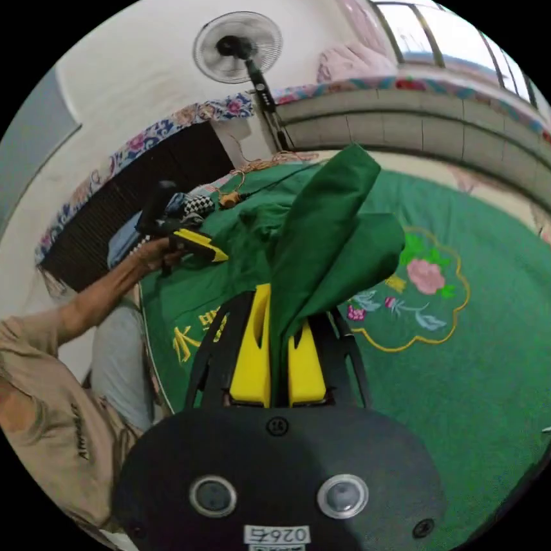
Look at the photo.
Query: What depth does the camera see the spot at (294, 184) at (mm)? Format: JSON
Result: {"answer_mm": 729}
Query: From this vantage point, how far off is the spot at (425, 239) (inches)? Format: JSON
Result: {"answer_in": 13.4}
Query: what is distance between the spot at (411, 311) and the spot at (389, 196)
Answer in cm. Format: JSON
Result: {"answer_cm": 39.1}
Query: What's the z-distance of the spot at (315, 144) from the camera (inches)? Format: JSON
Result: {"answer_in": 60.3}
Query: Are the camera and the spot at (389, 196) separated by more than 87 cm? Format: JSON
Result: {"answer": false}
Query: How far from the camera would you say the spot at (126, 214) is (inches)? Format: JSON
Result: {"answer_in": 42.9}
